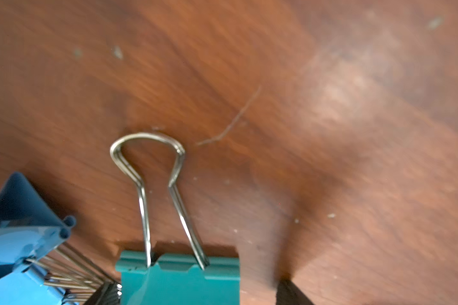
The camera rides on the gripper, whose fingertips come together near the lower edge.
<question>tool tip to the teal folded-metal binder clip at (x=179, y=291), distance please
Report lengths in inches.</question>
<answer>0.6 in</answer>
